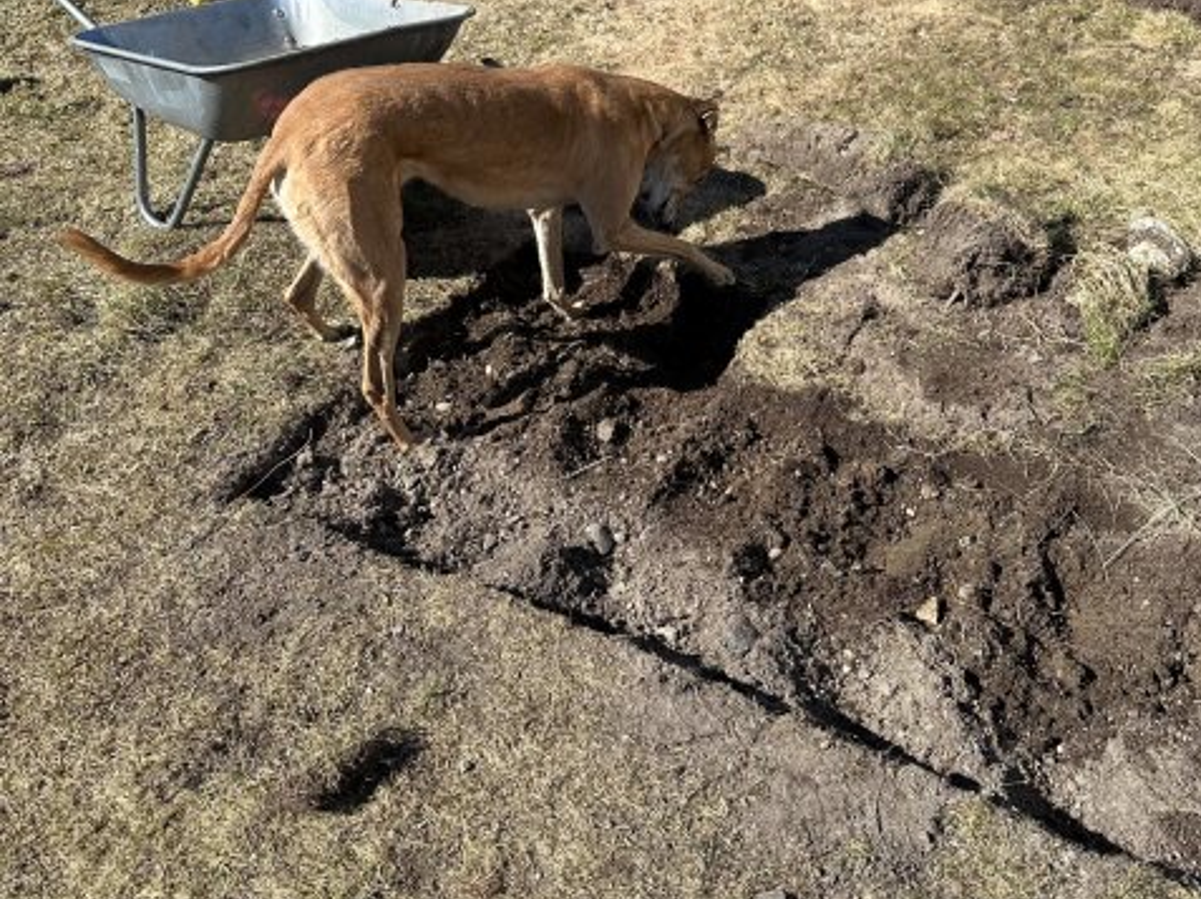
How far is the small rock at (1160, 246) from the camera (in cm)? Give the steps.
Edges: (1128, 225), (1188, 275)
True size ≈ 29.8 cm
Size in the image = √((1188 - 1128)² + (275 - 225)²) = 78 px
Focal length ≈ 1180 px
Distance from the camera = focal length · true size / size in the image = 1180 · 29.8 / 78 = 450.8 cm
